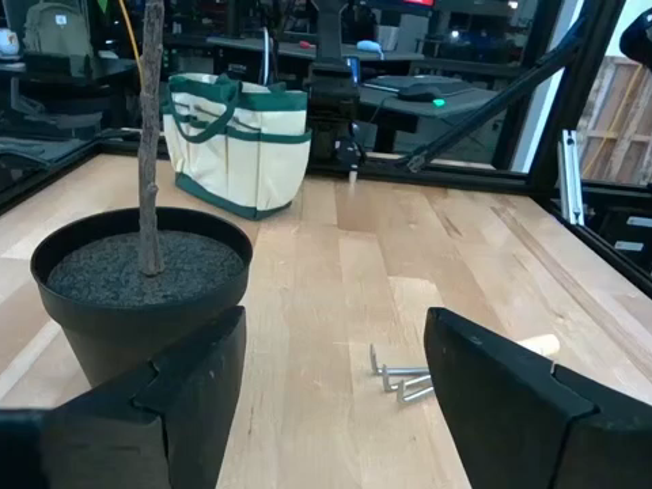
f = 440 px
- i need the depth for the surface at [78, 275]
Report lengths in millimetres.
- 246 mm
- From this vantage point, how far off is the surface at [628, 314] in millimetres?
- 461 mm
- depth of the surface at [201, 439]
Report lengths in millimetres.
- 72 mm
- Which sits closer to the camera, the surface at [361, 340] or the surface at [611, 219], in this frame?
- the surface at [361, 340]
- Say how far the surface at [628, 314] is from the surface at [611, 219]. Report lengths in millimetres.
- 378 mm
